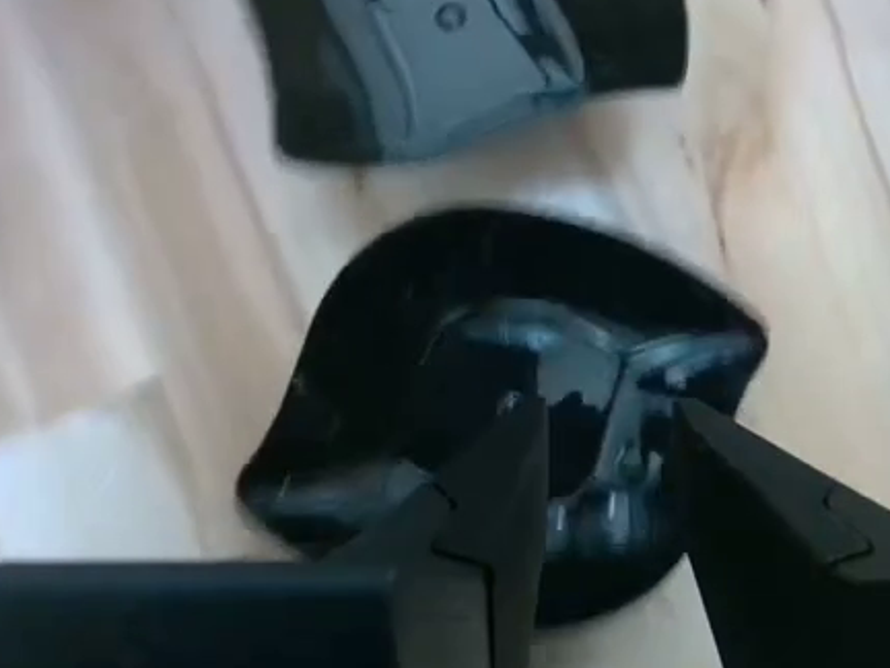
### Left or right: where is the wavy-rimmed dish at (382, 382) relative to the jaws?
left

### How far ahead of the fingertips, along the gripper's axis, is the wavy-rimmed dish at (382, 382), in metres?
~0.026 m

